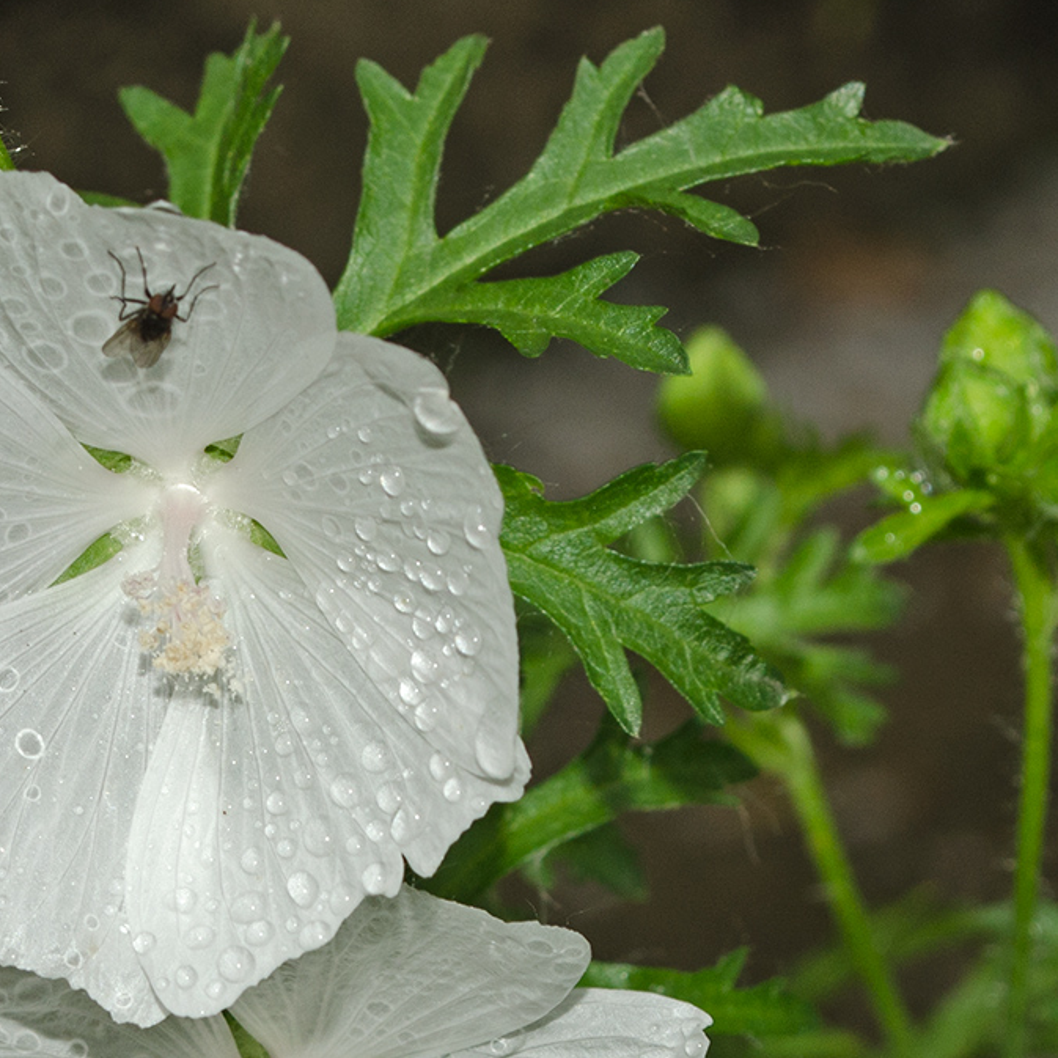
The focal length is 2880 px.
Input: What depth would a depth sensor at the camera report for the green stem at x=859, y=939?
Output: The camera is separated from the green stem at x=859, y=939 by 21.5 cm.
Input: What's the range from the camera to the small fly?
Output: The camera's distance to the small fly comes out to 15.5 cm.
Input: Depth of the green leaf at x=565, y=178 from the viewer?
Output: From where the picture was taken, the green leaf at x=565, y=178 is about 17.4 cm away.
Input: Give an estimate of the distance between the green stem at x=859, y=939 and the small fly at x=151, y=313.
Output: The distance of the green stem at x=859, y=939 from the small fly at x=151, y=313 is about 8.6 cm.
Input: Need depth of the surface at x=91, y=947 from the camera.
Output: Measured from the camera, the surface at x=91, y=947 is 16.4 cm away.
Input: Depth estimate for the surface at x=686, y=635, please.
Output: The camera is separated from the surface at x=686, y=635 by 16.7 cm.
